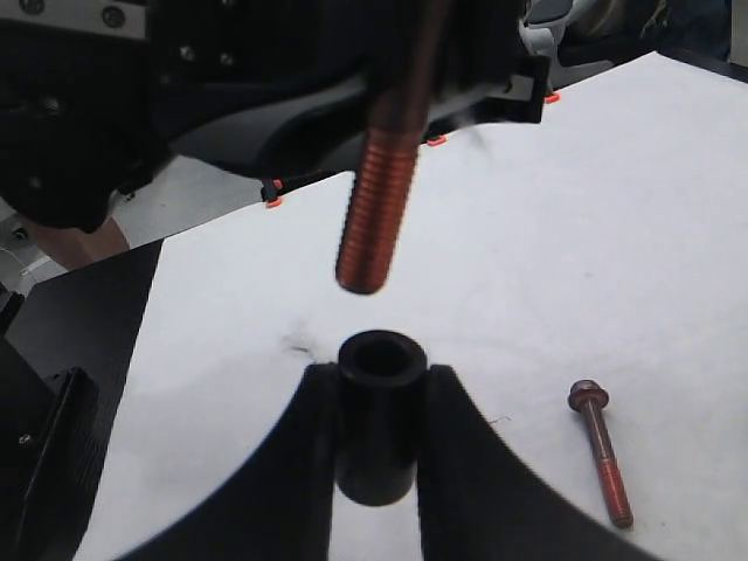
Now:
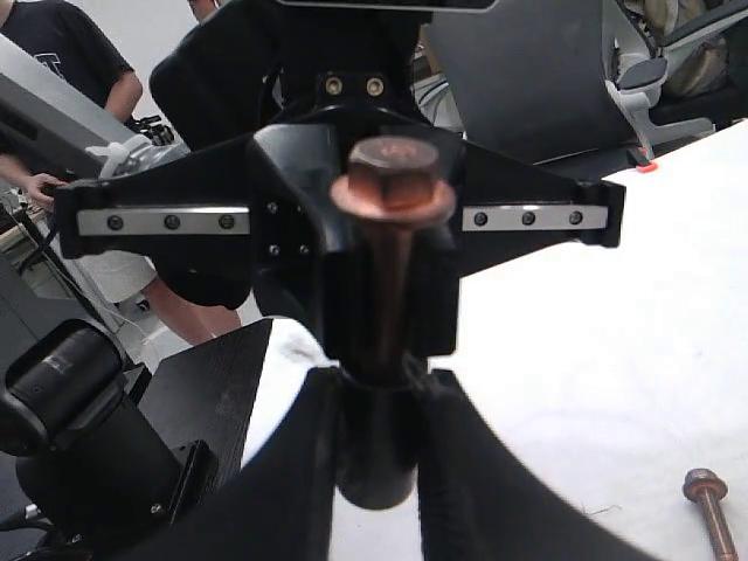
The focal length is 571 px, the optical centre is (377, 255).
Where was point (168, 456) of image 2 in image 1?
[40, 386]
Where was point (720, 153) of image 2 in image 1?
[619, 83]
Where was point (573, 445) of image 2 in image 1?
[467, 361]
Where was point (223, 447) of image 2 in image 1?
[105, 373]
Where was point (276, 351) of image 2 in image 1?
[165, 273]
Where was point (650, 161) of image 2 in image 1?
[553, 93]
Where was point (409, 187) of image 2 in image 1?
moved
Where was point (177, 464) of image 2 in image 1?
[49, 393]
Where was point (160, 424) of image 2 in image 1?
[32, 352]
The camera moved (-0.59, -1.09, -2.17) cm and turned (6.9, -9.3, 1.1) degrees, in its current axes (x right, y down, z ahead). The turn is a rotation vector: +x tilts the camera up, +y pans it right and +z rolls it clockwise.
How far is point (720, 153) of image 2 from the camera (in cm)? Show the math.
In image 1: (619, 83)
Lens distortion: small
Without the rotation = (619, 83) rotated by (-6.9, 9.3, -1.1) degrees = (725, 139)
Shift in y = 139 - 153 = -14 px
Pixels from centre = 139 - 255 = -116 px
Depth = (focal length × move down - pixels from centre × move ahead) / shift = (571 × (-1.09) - (-116) × (-2.17)) / (-14) = (-622.39 - 251.72) / (-14) = -874.11 / (-14) = 62.4 cm
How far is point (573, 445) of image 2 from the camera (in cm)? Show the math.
In image 1: (467, 361)
Lens distortion: small
Without the rotation = (467, 361) rotated by (-6.9, 9.3, -1.1) degrees = (573, 437)
Shift in y = 437 - 445 = -8 px, too small to triangulate
Estimated depth ≈ 35.9 cm
